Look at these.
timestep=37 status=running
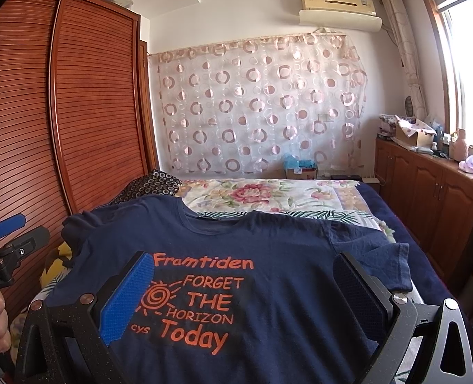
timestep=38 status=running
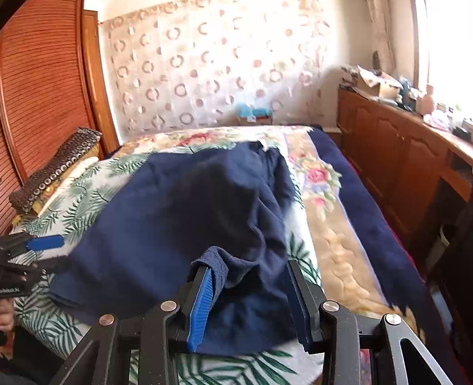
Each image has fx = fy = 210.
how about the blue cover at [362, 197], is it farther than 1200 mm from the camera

no

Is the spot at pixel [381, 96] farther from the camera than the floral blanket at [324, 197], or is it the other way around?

the spot at pixel [381, 96]

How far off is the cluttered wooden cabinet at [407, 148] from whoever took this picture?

931 mm

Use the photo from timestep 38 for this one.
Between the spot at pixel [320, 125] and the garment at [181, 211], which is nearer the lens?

the garment at [181, 211]

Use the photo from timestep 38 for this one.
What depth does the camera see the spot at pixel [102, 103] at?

1885 mm

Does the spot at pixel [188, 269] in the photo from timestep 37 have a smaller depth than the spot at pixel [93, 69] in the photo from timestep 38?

yes

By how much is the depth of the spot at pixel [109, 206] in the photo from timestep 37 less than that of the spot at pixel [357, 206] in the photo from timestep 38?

179 mm

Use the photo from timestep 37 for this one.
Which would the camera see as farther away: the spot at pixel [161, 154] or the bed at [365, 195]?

the spot at pixel [161, 154]

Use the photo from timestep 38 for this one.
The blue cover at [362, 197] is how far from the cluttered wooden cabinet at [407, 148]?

625 mm

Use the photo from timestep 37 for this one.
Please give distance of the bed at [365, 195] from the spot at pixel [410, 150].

621 mm

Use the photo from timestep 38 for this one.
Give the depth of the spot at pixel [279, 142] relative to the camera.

1202 mm

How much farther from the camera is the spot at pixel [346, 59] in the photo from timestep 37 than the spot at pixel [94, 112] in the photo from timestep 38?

413 mm

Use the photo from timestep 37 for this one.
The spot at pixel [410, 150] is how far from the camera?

1217 mm

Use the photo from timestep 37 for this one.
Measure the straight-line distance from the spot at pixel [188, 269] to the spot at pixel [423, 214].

1572 mm

